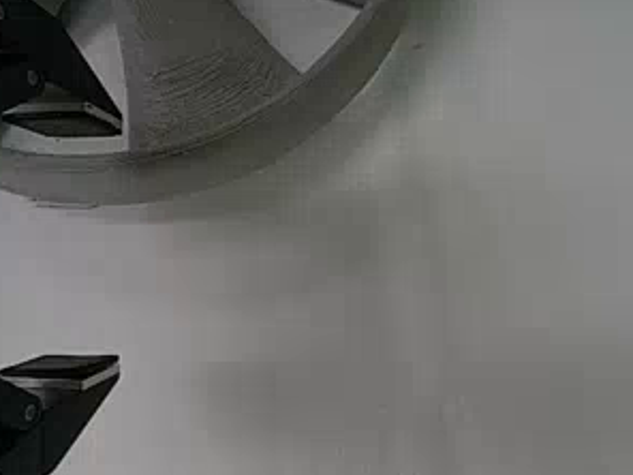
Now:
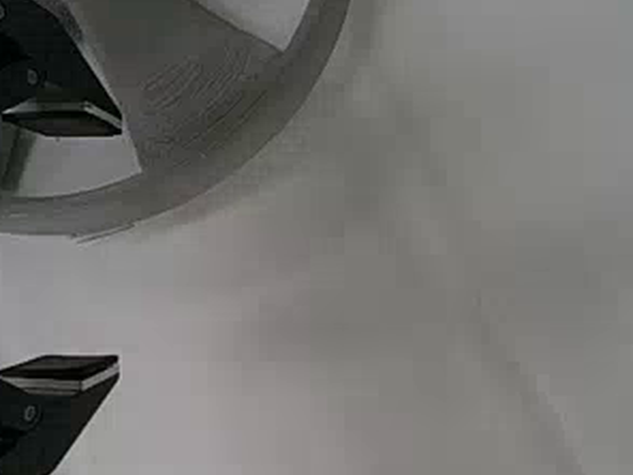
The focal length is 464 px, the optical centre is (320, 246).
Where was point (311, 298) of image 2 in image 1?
[259, 342]
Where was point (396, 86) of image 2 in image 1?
[417, 149]
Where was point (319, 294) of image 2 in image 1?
[270, 340]
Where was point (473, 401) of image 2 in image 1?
out of view
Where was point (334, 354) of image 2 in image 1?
[265, 411]
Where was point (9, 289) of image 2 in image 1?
out of view
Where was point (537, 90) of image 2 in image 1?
[564, 196]
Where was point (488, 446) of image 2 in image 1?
out of view
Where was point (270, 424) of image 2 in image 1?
[170, 468]
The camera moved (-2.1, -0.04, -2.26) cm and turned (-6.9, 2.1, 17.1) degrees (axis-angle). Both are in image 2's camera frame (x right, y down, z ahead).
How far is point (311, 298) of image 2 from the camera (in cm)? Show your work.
In image 1: (259, 342)
Lens distortion: small
Corrected for the turn = (259, 342) rotated by (6.9, -2.1, -17.1) degrees = (266, 302)
Parallax in x = 266 - 311 = -45 px
Pixels from centre = 266 - 320 = -54 px
Depth = (focal length * move right - pixels from centre * move ahead) / parallax = (464 * (-2.1) - (-54) * (-2.26)) / (-45) = (-974.4 - 122.04) / (-45) = -1096.44 / (-45) = 24.4 cm
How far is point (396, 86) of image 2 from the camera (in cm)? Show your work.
In image 1: (417, 149)
Lens distortion: small
Corrected for the turn = (417, 149) rotated by (6.9, -2.1, -17.1) degrees = (361, 68)
Parallax in x = 361 - 396 = -35 px
Pixels from centre = 361 - 320 = 41 px
Depth = (focal length * move right - pixels from centre * move ahead) / parallax = (464 * (-2.1) - 41 * (-2.26)) / (-35) = (-974.4 - (-92.66)) / (-35) = -881.74 / (-35) = 25.2 cm
